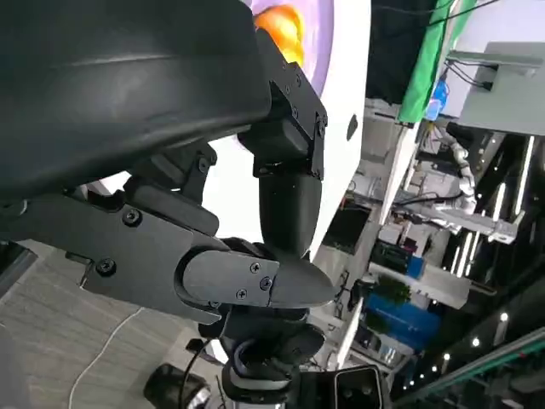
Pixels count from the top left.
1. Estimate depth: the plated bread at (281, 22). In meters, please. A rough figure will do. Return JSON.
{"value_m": 0.3}
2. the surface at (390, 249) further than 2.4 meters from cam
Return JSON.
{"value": true}
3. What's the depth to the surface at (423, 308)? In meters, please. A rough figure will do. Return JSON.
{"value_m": 4.6}
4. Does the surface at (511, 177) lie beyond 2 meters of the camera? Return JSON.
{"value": true}
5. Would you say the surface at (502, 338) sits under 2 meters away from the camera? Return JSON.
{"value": false}
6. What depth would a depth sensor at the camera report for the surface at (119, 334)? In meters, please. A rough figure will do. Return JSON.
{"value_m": 1.2}
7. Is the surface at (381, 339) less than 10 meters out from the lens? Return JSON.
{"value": true}
